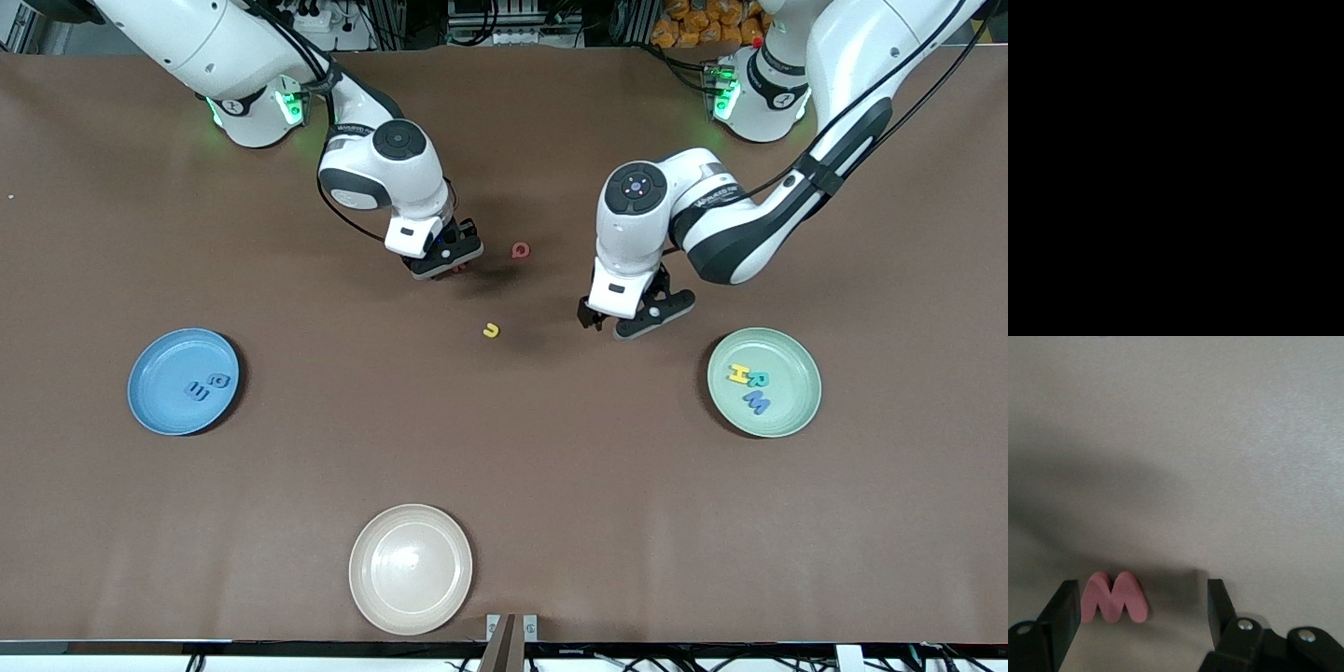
To grasp the red m-shaped letter seen at <1113, 597>, the jaws have to slide left.
